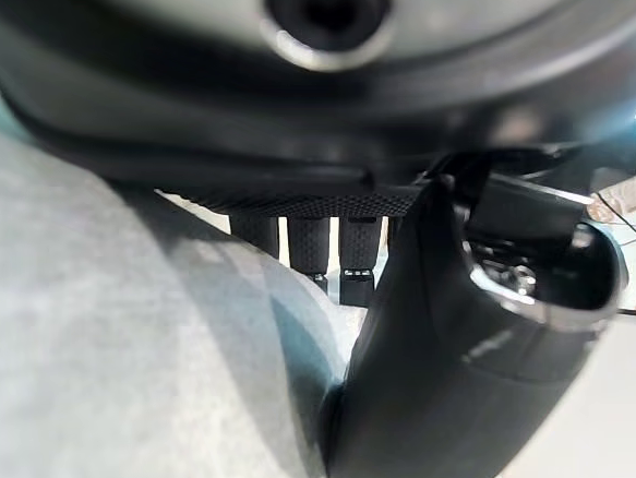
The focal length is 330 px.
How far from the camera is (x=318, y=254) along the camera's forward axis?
0.135 m

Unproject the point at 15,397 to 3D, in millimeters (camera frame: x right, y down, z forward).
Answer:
(-37, 20, 43)

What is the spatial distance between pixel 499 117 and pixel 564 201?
22 mm

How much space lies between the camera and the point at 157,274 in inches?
2.53

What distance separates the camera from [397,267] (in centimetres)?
6.8

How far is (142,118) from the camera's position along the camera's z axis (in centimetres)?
5.6

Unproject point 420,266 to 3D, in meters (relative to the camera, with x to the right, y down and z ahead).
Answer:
(0.020, 0.005, 0.061)

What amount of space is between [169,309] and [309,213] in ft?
0.142

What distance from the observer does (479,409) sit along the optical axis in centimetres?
5.9

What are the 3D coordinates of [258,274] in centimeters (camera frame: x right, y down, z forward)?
(-1.5, 0.9, 8.6)

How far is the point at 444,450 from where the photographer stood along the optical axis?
66 millimetres

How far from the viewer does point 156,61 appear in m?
0.048

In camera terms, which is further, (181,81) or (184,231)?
(184,231)

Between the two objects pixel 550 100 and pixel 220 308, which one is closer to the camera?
pixel 550 100

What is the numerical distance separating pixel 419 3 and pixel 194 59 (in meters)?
0.031

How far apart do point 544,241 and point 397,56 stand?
4.4cm

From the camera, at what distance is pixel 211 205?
88 mm

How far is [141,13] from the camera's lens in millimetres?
44

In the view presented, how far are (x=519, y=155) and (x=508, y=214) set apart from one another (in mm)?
11

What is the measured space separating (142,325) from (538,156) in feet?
0.251
